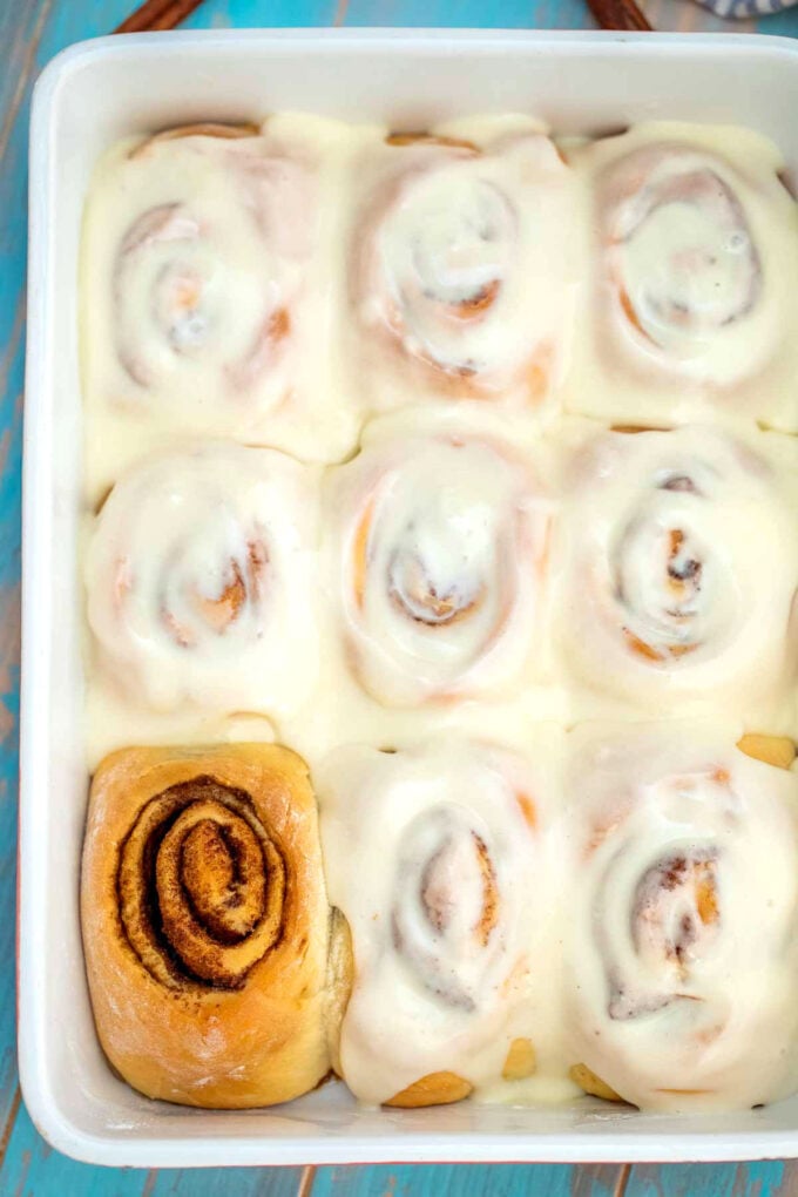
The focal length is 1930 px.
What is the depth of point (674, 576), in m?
0.521
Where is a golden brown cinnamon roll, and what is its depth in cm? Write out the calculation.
Position in the image: (207, 924)
Endpoints: (189, 752), (229, 1108)
Size in the image = √((229 − 189)² + (1108 − 752)²) = 358 px
Physical size ≈ 9.6 cm
Depth = focal length × physical size / size in the image = 1930 × 9.6 / 358 = 51.8 cm
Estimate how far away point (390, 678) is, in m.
0.527
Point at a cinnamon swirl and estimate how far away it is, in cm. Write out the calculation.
Position in the image: (211, 293)
Endpoints: (194, 433), (227, 132)
Size in the image = √((227 − 194)² + (433 − 132)²) = 303 px
Physical size ≈ 8.4 cm
Depth = focal length × physical size / size in the image = 1930 × 8.4 / 303 = 53.5 cm
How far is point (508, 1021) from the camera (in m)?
0.525
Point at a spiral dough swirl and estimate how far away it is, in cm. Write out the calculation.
Position in the image: (433, 905)
Endpoints: (430, 1074), (437, 746)
Size in the image = √((437 − 430)² + (1074 − 746)²) = 328 px
Physical size ≈ 8.8 cm
Depth = focal length × physical size / size in the image = 1930 × 8.8 / 328 = 51.8 cm
